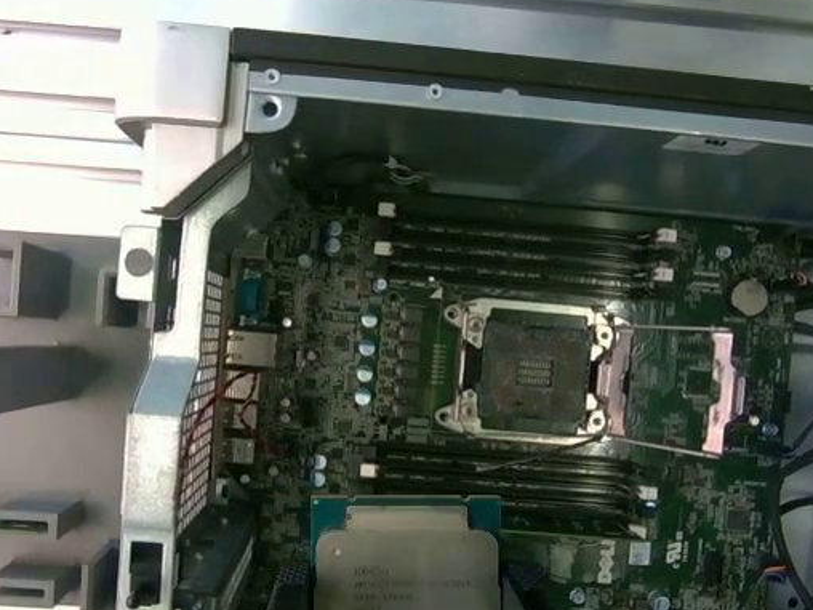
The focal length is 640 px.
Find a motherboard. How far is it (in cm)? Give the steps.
Location: (581, 365)
Edge pixels: (222, 393), (778, 445)
Size in pixels = √((778 − 222)² + (445 − 393)²) = 558 px
Actual size ≈ 30.4 cm
Distance = focal length × actual size ÷ size in pixels = 640 × 30.4 ÷ 558 = 34.9 cm
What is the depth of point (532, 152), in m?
0.26
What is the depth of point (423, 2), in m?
0.36
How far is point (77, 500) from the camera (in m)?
0.35
